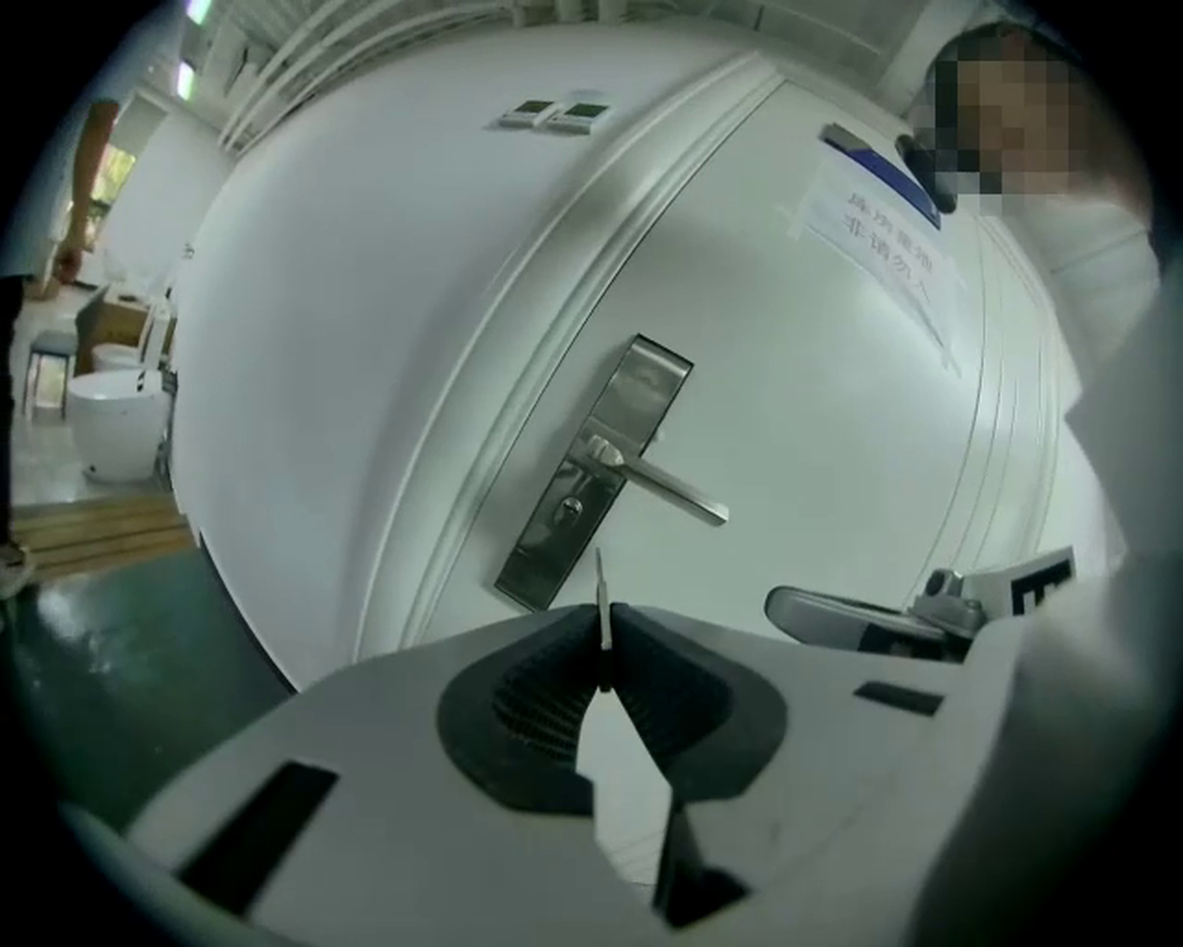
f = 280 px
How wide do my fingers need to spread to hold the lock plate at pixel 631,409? 6.6 centimeters
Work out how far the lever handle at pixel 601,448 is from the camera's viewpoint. 23.3 centimeters
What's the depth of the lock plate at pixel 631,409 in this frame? 27.6 centimeters
